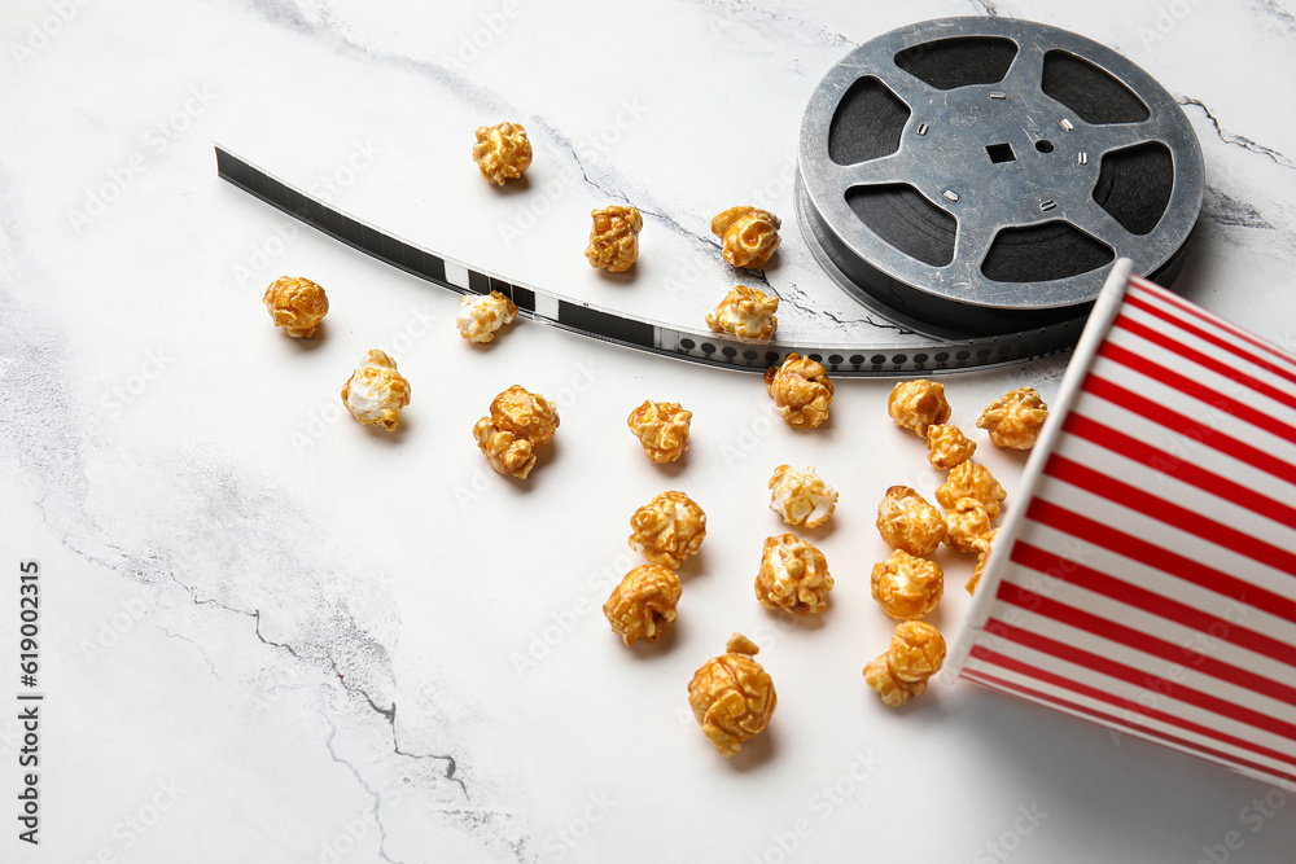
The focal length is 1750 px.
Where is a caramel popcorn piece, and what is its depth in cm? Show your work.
Position in the image: (732, 696)
Endpoints: (726, 758), (739, 634)
Apparent size = √((739 − 726)² + (758 − 634)²) = 125 px
True size ≈ 3.7 cm
Distance from the camera = focal length × true size ÷ apparent size = 1750 × 3.7 ÷ 125 = 51.8 cm
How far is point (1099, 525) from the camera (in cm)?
46.5
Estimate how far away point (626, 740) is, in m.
0.528
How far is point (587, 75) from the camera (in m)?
0.679
